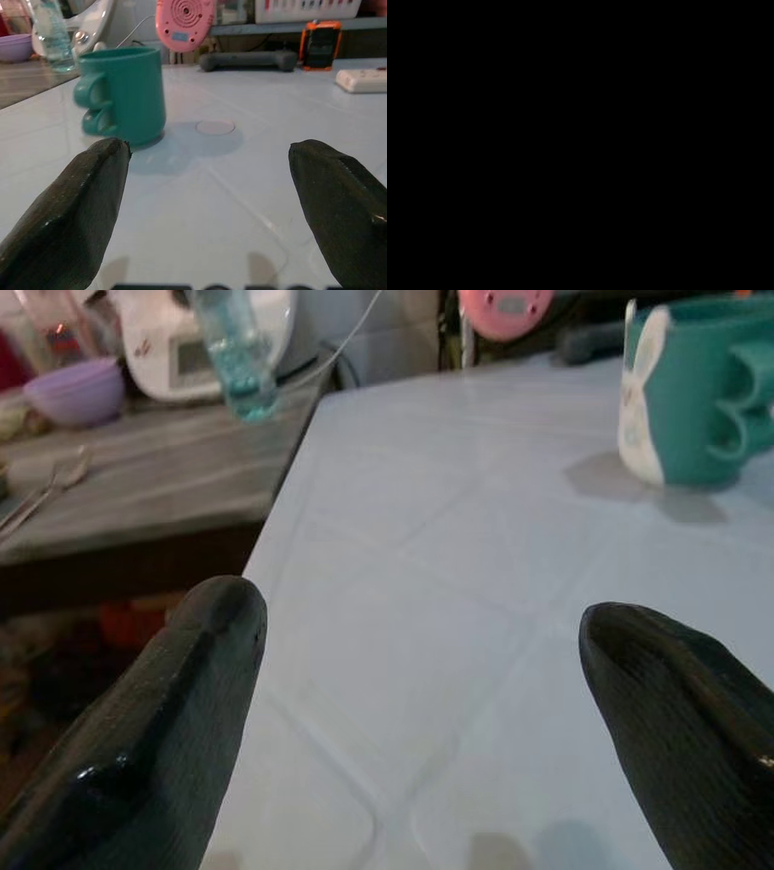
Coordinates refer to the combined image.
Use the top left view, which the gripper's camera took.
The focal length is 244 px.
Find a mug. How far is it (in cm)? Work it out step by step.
Pixel: (124, 97)
Endpoints: (75, 103), (164, 94)
Apparent size = sqrt((164 - 75)^2 + (103 - 94)^2) = 89 px
Physical size ≈ 8.1 cm
Depth = focal length * physical size / apparent size = 244 * 8.1 / 89 = 22.2 cm
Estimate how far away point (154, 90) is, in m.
0.224
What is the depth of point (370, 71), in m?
0.374
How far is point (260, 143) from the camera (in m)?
0.255
